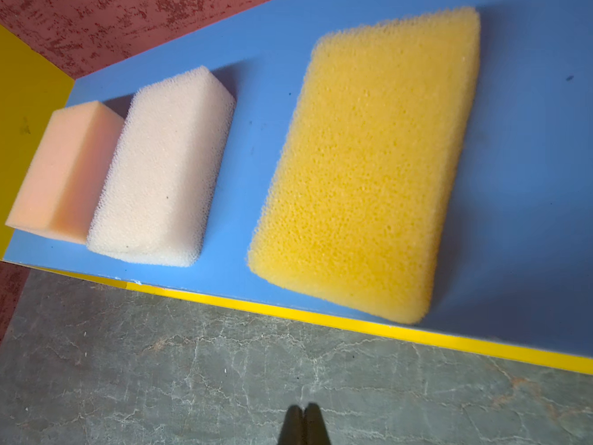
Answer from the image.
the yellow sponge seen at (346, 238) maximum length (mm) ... 111
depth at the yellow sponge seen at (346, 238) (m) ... 0.11
